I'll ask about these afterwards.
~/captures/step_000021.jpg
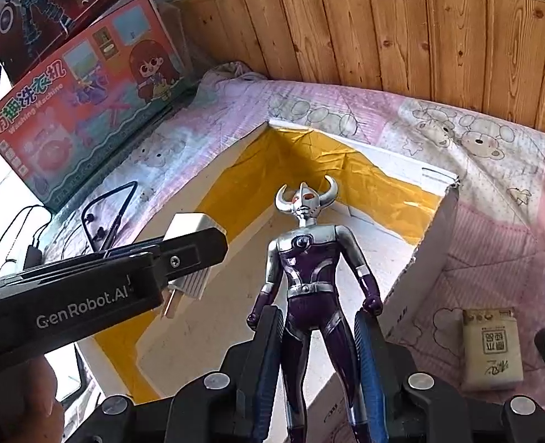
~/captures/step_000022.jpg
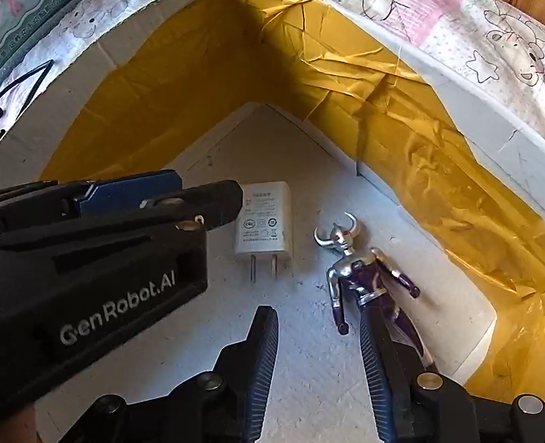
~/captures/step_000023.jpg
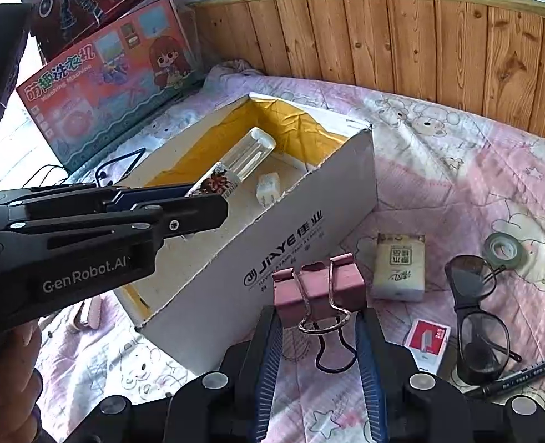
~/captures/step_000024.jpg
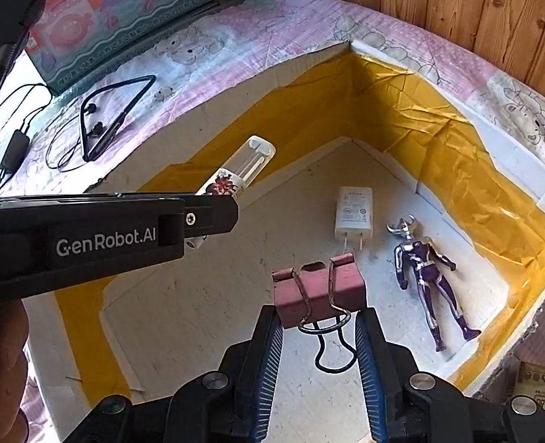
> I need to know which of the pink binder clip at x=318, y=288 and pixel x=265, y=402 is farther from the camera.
The pink binder clip at x=318, y=288
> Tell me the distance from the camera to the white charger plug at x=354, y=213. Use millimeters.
271 mm
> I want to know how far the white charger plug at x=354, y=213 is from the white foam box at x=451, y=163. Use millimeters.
88 mm
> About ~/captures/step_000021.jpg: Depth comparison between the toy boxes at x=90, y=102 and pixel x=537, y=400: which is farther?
The toy boxes at x=90, y=102
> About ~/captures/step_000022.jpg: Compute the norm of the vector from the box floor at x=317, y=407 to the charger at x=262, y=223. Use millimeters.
108 mm
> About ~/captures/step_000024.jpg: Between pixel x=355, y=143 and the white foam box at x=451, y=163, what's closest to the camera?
The white foam box at x=451, y=163
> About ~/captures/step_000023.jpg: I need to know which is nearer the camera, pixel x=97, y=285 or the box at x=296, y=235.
Pixel x=97, y=285
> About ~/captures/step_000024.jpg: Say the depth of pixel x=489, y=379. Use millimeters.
105 mm
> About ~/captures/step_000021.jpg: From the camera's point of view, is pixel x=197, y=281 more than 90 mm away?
Yes
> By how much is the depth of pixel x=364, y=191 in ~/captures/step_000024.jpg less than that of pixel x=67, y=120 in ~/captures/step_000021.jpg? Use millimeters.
356 mm
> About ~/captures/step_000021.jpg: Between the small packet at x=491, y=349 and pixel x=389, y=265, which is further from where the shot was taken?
Pixel x=389, y=265
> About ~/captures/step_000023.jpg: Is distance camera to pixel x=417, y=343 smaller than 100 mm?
No
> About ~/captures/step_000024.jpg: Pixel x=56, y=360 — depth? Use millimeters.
162 mm
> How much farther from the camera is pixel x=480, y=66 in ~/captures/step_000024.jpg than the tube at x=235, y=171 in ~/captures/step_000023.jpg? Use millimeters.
174 mm
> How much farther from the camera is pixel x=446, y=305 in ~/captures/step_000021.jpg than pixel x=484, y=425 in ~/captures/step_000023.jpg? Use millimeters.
240 mm
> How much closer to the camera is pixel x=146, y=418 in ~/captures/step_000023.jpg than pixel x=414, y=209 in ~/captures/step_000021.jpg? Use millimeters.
238 mm
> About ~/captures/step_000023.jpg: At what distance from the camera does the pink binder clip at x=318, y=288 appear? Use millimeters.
116 mm
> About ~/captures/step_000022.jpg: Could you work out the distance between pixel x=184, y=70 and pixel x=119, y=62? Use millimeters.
41 mm
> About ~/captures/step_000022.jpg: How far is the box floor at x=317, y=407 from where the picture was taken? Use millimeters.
170 mm
